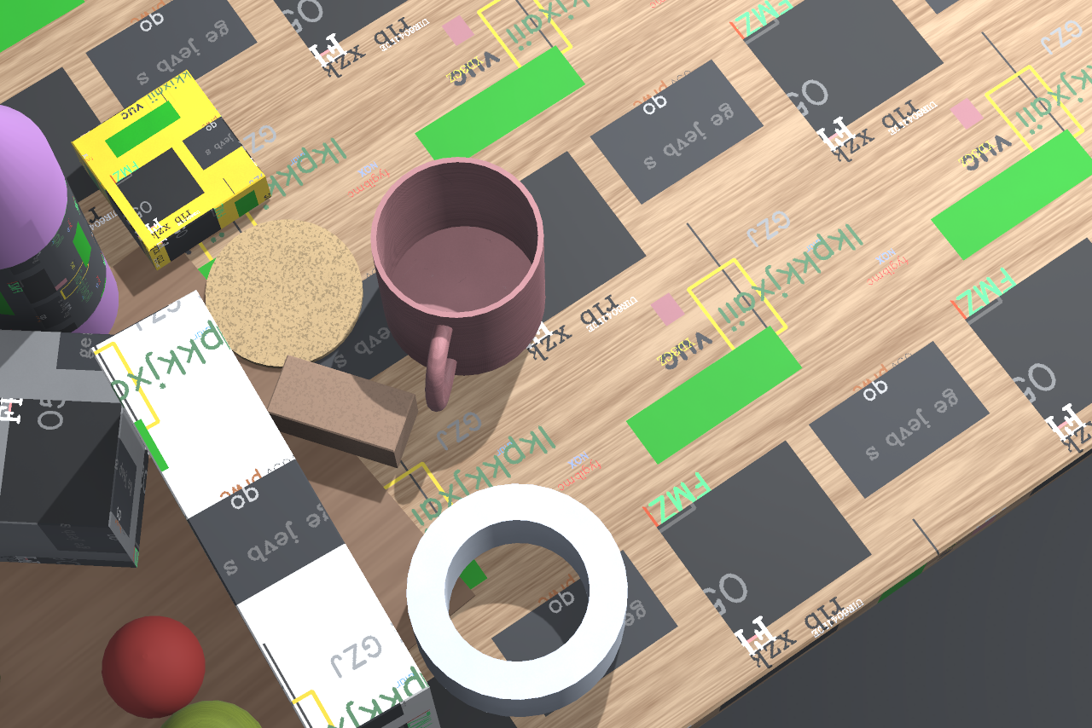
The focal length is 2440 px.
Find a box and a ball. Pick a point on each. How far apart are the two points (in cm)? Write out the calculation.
Box: pixel (343, 411), depth ≈ 132.4 cm
Ball: pixel (153, 667), depth ≈ 125.8 cm
Gap across the image ≈ 16.0 cm
Depth gap = 132.4 − 125.8 = 6.6 cm
Total distance = √(gap across the image² + depth gap²) = √(16.0² + 6.6²) = 17.3 cm
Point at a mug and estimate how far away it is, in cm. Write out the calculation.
Pixel: (459, 264)
Opposite edges: (440, 158), (485, 371)
Span in the image = √((485 − 440)² + (371 − 158)²) = 218 px
Physical span ≈ 12.5 cm
Depth = focal length × physical span / span in the image = 2440 × 12.5 / 218 = 139.9 cm
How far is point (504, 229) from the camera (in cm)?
137.8
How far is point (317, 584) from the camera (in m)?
1.138
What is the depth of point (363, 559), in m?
1.330
